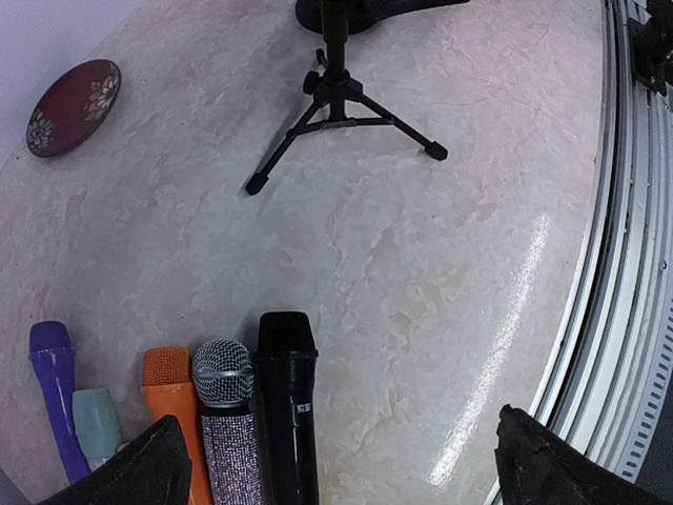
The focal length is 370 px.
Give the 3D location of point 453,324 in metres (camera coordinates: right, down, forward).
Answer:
(0.099, 0.061, 0.303)

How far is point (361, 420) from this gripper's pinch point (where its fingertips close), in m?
0.207

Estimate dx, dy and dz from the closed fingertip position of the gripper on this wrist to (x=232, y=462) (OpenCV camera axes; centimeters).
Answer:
(-8.0, 10.6, 14.7)

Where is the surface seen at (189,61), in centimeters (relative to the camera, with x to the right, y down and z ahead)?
(-18.7, -24.2, 40.2)

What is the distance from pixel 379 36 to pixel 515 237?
0.290m

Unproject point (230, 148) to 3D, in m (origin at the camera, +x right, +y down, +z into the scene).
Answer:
(-0.109, -0.106, 0.358)

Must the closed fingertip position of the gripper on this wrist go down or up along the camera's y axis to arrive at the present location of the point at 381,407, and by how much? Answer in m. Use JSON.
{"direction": "down", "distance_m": 0.075}

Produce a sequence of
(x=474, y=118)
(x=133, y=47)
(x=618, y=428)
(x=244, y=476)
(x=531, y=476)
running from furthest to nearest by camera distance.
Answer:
1. (x=133, y=47)
2. (x=474, y=118)
3. (x=618, y=428)
4. (x=244, y=476)
5. (x=531, y=476)

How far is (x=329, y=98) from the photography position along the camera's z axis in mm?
310

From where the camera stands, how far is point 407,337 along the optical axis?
0.301 metres

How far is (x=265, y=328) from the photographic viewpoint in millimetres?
269

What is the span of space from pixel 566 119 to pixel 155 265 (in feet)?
1.576

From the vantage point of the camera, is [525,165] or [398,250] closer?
[398,250]

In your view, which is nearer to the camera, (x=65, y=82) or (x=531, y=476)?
(x=531, y=476)

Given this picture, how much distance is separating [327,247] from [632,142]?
1.374ft

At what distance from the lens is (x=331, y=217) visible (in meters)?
0.334

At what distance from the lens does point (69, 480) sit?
232 mm

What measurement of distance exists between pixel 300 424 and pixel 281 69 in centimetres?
36.4

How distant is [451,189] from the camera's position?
0.340 meters

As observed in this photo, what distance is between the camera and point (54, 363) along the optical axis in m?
0.256

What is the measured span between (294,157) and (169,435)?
30.4cm

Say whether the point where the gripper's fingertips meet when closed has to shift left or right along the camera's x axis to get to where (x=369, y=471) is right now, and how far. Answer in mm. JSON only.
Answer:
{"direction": "right", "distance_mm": 25}

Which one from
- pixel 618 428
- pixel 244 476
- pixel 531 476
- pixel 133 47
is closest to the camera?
pixel 531 476

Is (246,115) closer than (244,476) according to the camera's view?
No

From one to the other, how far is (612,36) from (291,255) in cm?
63.0

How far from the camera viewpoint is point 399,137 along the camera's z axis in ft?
1.175

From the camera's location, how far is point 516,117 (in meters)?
0.366
